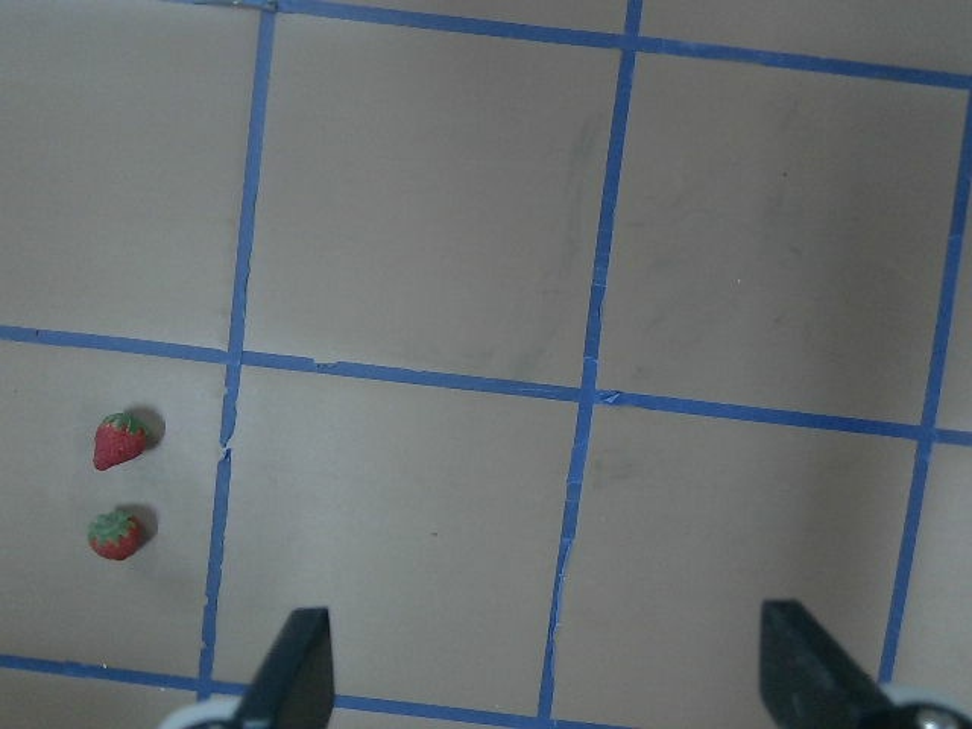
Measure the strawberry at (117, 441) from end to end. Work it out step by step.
Physical size ≈ 3.2 cm
Endpoints: (107, 416), (125, 461)
Size in the image = √((125 - 107)² + (461 - 416)²) = 48 px
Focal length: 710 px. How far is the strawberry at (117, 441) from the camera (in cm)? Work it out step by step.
Depth = focal length · physical size / size in the image = 710 · 3.2 / 48 = 47.3 cm
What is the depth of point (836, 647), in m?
0.124
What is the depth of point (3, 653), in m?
0.501
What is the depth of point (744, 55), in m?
0.466
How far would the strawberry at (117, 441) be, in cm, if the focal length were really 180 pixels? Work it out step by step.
Depth = focal length · physical size / size in the image = 180 · 3.2 / 48 = 12.0 cm
